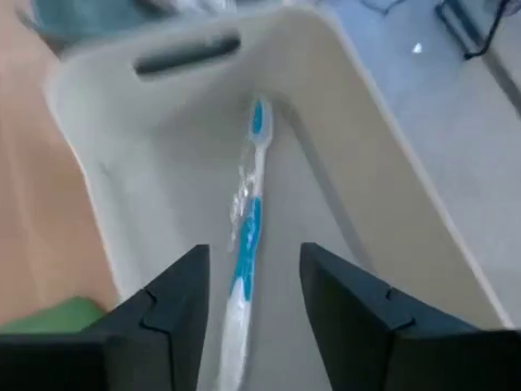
Q: I need to point straight at the white bin @ x=198, y=141. How much left/right, how much up/down?
A: Left 0.030 m, up 0.009 m
Q: How far in the gripper's pointing direction does the blue toothbrush @ x=246, y=227 lie beyond the fingertips?
A: Approximately 0.091 m
Q: Along the approach vector, what's the offset from the TCP to the white bin @ x=198, y=141?
A: Approximately 0.127 m
